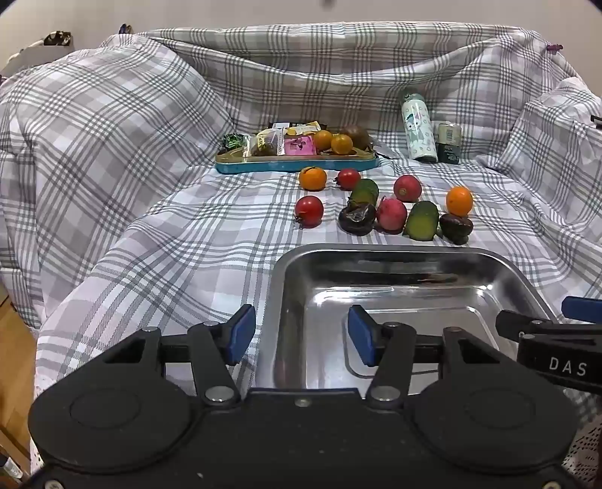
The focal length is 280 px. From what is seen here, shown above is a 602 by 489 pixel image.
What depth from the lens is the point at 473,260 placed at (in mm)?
260

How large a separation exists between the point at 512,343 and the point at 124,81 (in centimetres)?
67.9

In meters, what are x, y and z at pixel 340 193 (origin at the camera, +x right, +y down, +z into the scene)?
(0.054, -0.077, 0.408)

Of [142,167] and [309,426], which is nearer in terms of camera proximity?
[309,426]

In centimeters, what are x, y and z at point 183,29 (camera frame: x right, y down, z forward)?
(-29.7, -53.2, 49.1)

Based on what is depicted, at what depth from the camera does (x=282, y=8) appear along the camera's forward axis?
1.613 feet

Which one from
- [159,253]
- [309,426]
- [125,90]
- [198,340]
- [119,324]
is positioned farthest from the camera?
[125,90]

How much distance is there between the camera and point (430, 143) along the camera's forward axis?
21.19 inches

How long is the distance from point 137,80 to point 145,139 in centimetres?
15.4

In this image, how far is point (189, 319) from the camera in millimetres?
185

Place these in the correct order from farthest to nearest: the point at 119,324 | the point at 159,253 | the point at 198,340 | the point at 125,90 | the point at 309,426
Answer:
the point at 125,90
the point at 159,253
the point at 119,324
the point at 198,340
the point at 309,426

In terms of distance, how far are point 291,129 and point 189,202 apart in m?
0.335

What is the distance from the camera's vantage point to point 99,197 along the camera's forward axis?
320mm

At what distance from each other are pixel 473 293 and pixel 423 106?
49.0cm

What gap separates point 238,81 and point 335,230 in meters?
0.489

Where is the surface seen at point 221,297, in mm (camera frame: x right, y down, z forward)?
(-71, 45, 234)

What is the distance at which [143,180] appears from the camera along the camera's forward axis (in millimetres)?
391

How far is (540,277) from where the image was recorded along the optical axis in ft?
0.813

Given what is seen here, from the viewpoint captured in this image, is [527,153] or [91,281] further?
[527,153]

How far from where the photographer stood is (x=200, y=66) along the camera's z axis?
1.822 ft

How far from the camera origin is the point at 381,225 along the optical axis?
0.315m

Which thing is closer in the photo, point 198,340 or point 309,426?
point 309,426

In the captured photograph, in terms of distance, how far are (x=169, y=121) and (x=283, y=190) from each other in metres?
0.270
